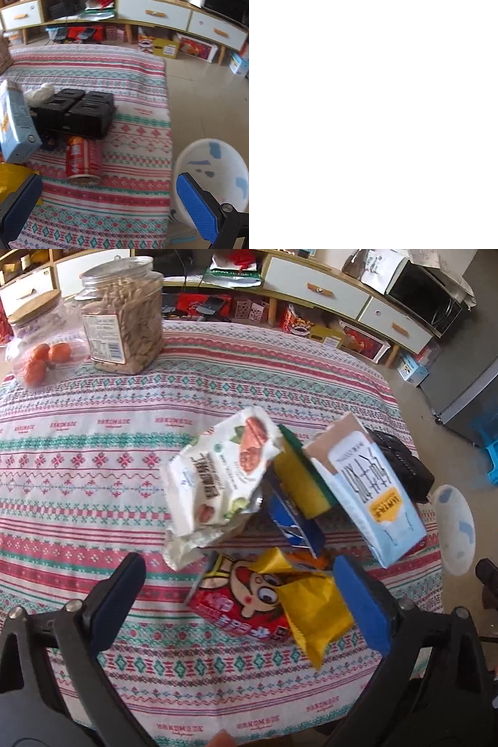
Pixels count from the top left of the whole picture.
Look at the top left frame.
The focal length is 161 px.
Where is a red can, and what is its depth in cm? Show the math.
Pixel: (83, 161)
Edges: (65, 161), (101, 161)
Size in the image = 101 − 65 = 36 px
Physical size ≈ 4.6 cm
Distance = focal length × physical size / size in the image = 161 × 4.6 / 36 = 20.6 cm
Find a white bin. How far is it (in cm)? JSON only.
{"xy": [213, 174], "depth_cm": 34.2}
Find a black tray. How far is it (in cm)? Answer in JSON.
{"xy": [78, 112], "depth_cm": 20.3}
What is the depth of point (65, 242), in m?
0.171
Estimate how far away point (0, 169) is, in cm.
18.5
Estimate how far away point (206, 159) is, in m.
0.329
